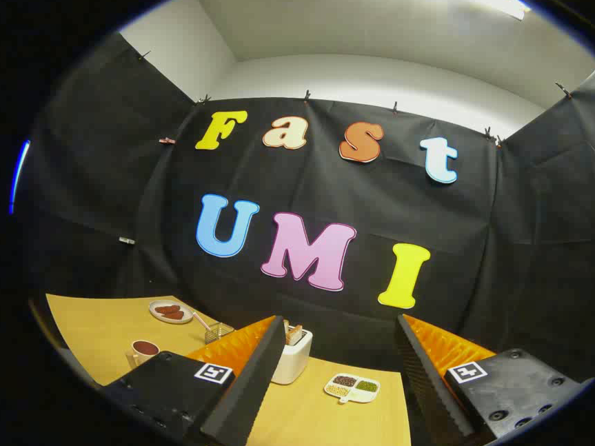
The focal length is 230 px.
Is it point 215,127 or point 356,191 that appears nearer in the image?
point 356,191

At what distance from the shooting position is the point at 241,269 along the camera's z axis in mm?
950

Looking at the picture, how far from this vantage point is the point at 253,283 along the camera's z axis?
3.026 feet

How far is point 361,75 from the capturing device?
4.030 feet

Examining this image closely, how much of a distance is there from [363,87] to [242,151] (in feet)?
2.992

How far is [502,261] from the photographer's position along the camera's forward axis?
0.634m

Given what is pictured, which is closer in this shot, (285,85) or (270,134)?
(270,134)

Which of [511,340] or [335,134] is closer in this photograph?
[511,340]

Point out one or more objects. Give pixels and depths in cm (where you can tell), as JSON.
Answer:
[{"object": "cup", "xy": [142, 351]}, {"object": "tabletop", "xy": [316, 424]}, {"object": "sectioned dish", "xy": [352, 387], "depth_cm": 50.5}]

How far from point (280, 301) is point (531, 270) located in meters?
1.025

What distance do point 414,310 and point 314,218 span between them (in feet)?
1.943

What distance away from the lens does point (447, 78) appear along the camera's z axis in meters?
1.069

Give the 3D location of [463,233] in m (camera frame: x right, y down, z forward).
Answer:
(0.688, 0.049, 0.760)

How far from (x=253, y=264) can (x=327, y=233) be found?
348 mm

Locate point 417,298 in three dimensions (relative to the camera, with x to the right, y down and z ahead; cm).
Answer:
(45.9, 34.5, 75.2)

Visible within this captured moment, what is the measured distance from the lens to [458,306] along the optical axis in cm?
69.7

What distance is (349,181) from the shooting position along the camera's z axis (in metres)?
0.932

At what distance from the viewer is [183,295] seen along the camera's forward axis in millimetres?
1033
